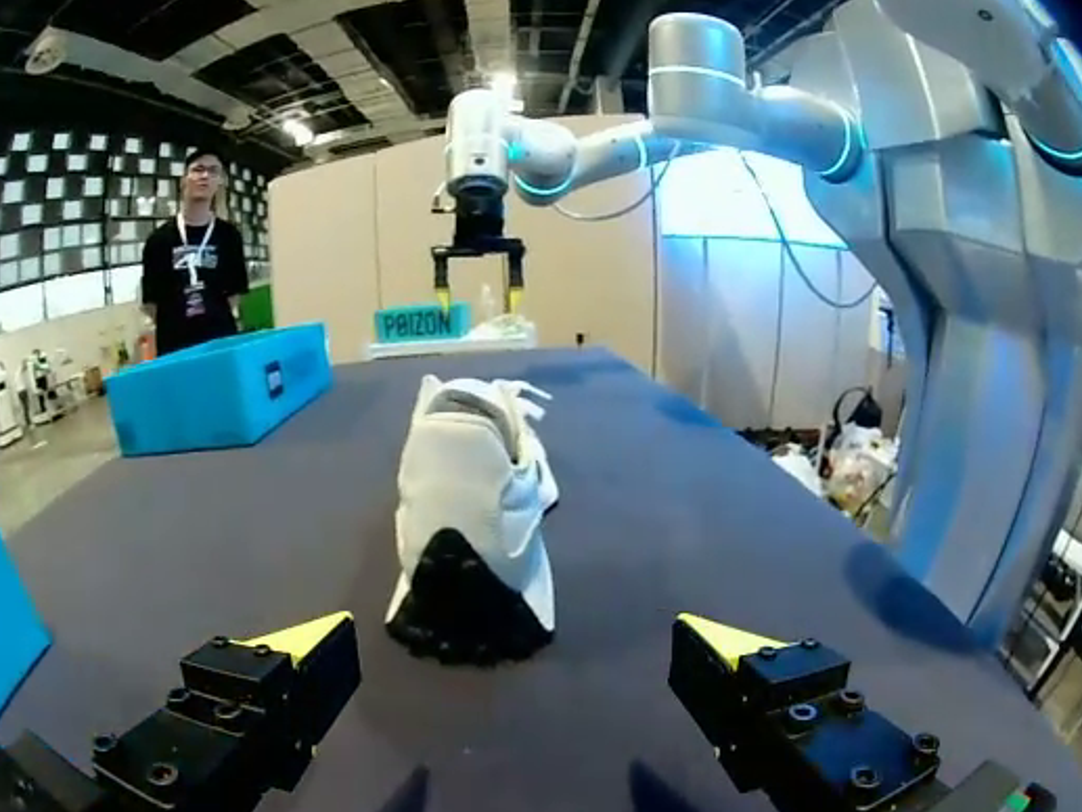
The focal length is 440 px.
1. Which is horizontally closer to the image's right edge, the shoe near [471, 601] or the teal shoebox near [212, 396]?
The shoe.
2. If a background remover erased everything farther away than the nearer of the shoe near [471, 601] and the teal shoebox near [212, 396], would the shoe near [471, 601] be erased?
No.
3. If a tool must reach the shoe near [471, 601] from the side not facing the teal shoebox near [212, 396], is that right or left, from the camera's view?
Right.
